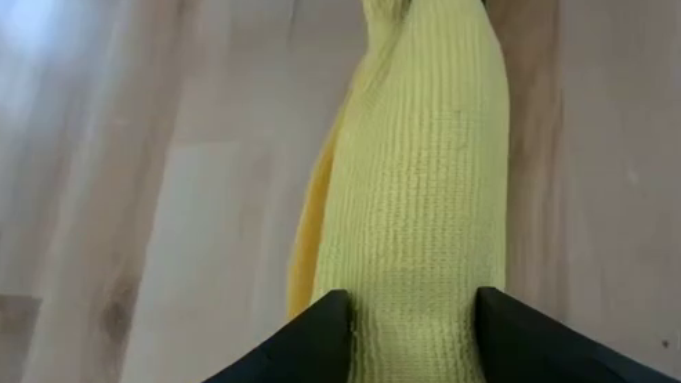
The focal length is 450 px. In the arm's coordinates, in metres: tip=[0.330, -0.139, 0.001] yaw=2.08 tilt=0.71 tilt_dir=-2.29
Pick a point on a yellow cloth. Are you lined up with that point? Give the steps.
Yellow cloth: at (401, 227)
Where the gripper would land if lowered straight down: (408, 309)
Error right in the image ≈ 0.002 m
Error up in the image ≈ 0.016 m
Image right, in the arm's axes = (cos(yaw), sin(yaw)) = (cos(2.08), sin(2.08)) = (-0.487, 0.873)
Image up, in the arm's axes = (-sin(yaw), cos(yaw)) = (-0.873, -0.487)
Move = error right × image right + error up × image up = 0.002 × (-0.487, 0.873) + 0.016 × (-0.873, -0.487) = (-0.015, -0.006) m
New position = tip + move = (0.330, -0.139) + (-0.015, -0.006) = (0.315, -0.145) m
Length of the move = √((-0.015)² + (-0.006)²) = 0.016 m
Lined up (within 0.02 m)? 0.016 < 0.02, so yes
